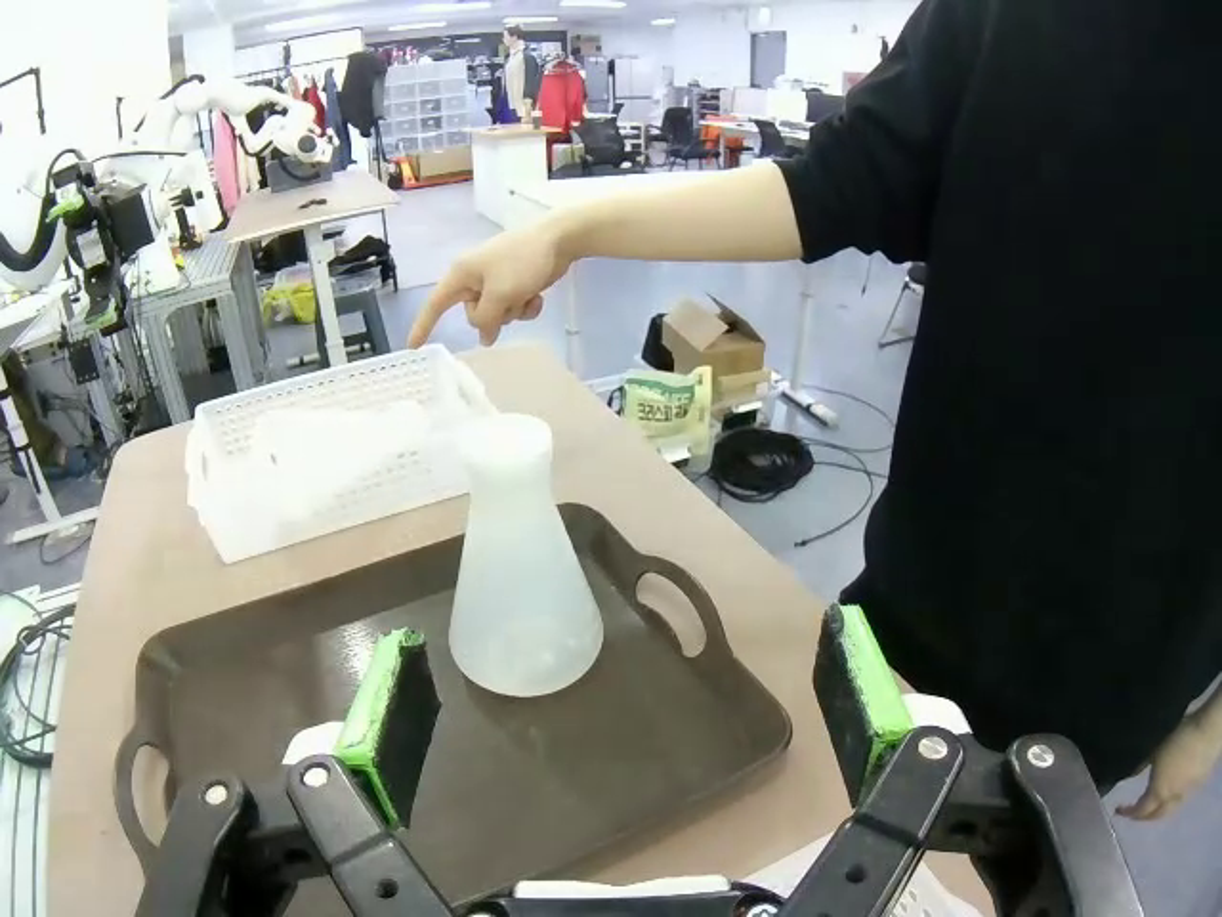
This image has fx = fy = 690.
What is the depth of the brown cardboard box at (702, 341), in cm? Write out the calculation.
Physical span ≈ 26.6 cm
Edge pixels: (670, 351), (748, 327)
Span in pixels = √((748 − 670)² + (351 − 327)²) = 82 px
Depth = focal length × physical span / span in pixels = 690 × 26.6 / 82 = 223.8 cm
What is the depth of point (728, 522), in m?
0.587
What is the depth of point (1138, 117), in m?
0.248
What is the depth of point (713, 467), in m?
2.175
